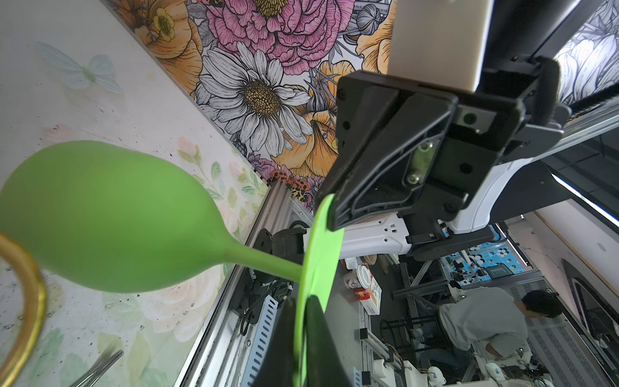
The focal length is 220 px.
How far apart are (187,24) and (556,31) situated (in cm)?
67.1

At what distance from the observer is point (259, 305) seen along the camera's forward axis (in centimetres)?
45.7

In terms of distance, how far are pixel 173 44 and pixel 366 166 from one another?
692 millimetres

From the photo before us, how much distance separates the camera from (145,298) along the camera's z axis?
0.321m

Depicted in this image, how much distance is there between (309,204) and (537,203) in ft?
2.238

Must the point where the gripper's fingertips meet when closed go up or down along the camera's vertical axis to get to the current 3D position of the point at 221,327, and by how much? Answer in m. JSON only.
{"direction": "down", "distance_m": 0.187}

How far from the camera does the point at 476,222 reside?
12.82 inches

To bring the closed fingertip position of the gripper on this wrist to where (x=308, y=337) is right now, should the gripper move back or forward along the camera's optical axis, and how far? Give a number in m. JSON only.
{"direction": "back", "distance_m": 0.024}

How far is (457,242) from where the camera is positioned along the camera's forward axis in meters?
0.360

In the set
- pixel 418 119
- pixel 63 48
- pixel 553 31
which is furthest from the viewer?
pixel 63 48

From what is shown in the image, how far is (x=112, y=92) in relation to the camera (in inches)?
16.32

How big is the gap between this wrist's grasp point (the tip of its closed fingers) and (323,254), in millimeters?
25

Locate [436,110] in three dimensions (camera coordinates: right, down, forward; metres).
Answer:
(0.066, -0.035, 0.107)

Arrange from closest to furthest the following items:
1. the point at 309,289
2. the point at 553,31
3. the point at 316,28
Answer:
the point at 309,289 < the point at 553,31 < the point at 316,28

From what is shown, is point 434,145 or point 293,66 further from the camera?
point 293,66

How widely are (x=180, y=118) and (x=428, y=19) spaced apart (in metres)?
0.545

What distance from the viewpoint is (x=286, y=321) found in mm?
79

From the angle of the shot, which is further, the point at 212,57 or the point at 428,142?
the point at 212,57

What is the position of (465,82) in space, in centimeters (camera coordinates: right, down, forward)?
(8.8, -5.2, 11.7)

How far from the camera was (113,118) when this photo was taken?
0.396m

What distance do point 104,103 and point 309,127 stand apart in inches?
17.77

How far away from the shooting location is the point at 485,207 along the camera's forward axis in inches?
11.99

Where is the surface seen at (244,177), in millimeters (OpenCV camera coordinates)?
(-160, -24, 608)

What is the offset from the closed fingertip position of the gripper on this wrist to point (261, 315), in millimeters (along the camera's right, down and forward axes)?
(-84, 206, 367)

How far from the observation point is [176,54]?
1.934 ft

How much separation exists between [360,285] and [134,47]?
2.960ft
